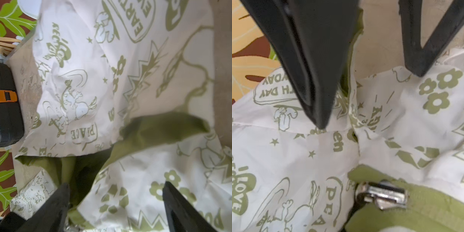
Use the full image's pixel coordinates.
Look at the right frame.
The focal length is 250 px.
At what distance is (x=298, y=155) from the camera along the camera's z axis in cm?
22.2

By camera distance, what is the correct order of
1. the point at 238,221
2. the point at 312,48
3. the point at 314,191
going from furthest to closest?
the point at 238,221 → the point at 314,191 → the point at 312,48

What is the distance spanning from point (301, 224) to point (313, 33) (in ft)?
0.50

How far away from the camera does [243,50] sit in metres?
0.37

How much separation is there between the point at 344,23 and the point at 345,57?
0.01 meters

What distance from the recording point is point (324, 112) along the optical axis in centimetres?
10.1

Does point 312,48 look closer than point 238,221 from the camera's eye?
Yes

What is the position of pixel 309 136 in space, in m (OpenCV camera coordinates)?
(-0.032, 0.017, 0.225)

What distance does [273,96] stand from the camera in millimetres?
260

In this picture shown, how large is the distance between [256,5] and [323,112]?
41 mm

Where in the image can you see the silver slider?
[382, 196]

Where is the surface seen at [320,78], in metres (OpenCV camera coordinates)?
(-0.008, -0.011, 0.081)

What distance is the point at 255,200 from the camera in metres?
0.22

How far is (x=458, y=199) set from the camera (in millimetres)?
104

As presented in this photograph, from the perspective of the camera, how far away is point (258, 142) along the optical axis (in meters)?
0.24

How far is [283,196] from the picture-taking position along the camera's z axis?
207mm

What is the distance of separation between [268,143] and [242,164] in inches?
1.08
